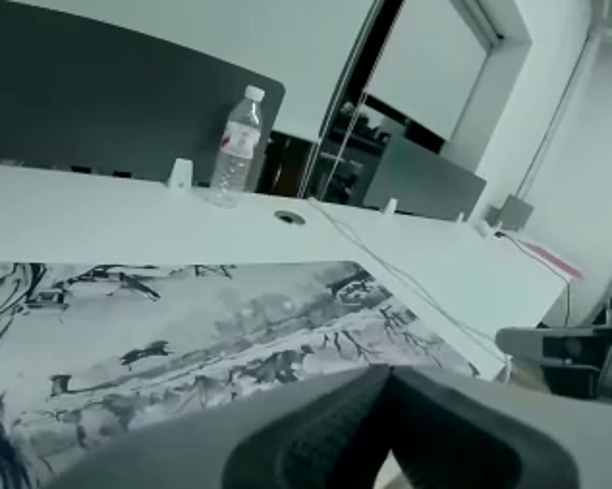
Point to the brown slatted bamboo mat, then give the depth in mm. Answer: I don't see a brown slatted bamboo mat.
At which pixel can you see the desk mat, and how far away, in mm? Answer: (161, 339), 269mm
